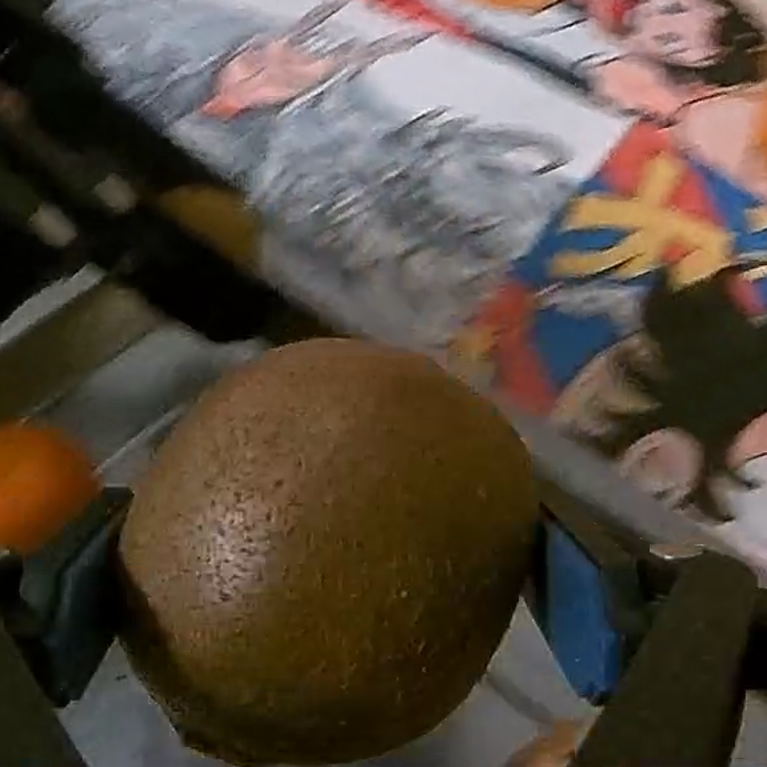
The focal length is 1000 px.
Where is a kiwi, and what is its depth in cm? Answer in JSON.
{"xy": [324, 551], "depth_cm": 11.2}
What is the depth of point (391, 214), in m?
0.284
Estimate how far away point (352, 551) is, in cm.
11.3
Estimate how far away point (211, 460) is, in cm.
12.2
